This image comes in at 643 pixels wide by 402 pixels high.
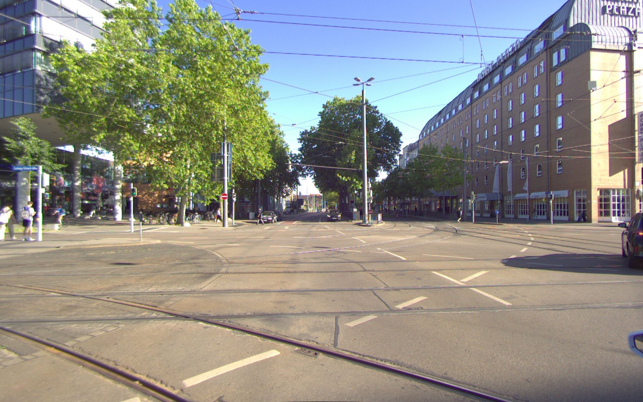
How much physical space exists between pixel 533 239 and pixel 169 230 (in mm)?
15317

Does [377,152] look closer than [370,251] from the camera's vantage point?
No

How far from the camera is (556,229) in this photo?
17136 millimetres

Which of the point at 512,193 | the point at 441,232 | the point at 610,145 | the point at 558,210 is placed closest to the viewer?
the point at 441,232

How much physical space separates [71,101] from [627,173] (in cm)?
5680

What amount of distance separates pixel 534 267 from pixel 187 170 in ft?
94.3

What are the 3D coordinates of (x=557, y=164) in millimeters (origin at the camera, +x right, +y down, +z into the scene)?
(30492, -4887, 43122)

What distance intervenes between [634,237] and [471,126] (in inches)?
2580

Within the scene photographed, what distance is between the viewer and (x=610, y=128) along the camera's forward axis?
38.2m

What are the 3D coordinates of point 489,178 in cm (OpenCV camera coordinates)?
(3022, -447, 6008)

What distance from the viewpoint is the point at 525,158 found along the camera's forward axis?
1657 inches

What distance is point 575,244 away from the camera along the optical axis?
11.3 metres

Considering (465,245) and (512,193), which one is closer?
(465,245)

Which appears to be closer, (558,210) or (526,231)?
(526,231)

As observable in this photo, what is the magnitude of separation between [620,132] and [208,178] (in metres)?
46.6

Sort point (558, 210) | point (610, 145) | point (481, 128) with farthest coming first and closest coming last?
point (481, 128), point (558, 210), point (610, 145)

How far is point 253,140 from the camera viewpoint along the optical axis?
4028 centimetres

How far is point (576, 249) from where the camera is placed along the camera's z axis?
32.8 ft

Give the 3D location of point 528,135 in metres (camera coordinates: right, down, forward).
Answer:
(30.26, -9.61, 48.70)

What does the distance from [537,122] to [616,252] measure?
44629 millimetres

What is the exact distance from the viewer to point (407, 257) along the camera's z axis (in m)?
8.61

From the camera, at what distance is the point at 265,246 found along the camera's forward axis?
409 inches

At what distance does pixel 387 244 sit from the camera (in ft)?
35.8
